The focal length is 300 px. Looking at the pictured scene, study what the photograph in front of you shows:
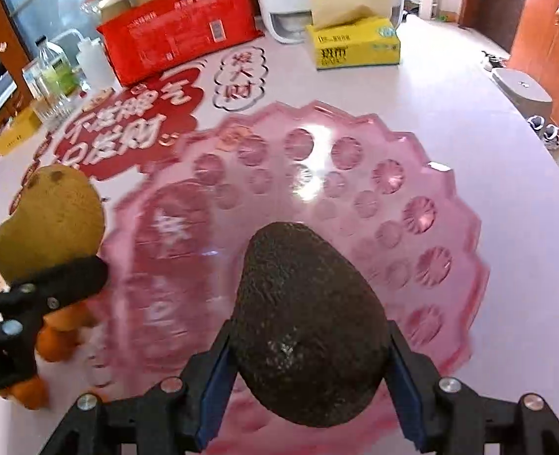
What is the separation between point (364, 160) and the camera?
0.243 meters

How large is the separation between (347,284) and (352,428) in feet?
0.310

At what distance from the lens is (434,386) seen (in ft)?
0.227

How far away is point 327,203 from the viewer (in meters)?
0.259

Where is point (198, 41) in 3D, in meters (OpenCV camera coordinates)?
(-0.159, -0.348, 0.475)

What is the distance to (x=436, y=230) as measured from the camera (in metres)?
0.192

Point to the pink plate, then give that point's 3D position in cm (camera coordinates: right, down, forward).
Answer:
(358, 165), at (6.6, -5.4, 24.6)

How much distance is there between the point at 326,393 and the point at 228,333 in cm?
4.2

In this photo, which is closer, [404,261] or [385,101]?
[404,261]

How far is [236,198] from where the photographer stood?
271 millimetres

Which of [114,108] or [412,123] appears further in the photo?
[114,108]

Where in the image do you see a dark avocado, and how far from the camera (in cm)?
[309, 322], 8.3 cm

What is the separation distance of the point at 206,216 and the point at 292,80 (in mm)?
262

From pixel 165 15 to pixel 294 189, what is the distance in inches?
17.16

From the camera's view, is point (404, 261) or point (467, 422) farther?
point (404, 261)

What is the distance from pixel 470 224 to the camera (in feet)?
0.555

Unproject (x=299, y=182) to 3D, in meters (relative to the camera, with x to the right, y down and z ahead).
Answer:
(0.018, -0.040, 0.268)

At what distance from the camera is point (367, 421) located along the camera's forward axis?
130 millimetres

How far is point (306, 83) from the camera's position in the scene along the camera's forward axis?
1.295 ft
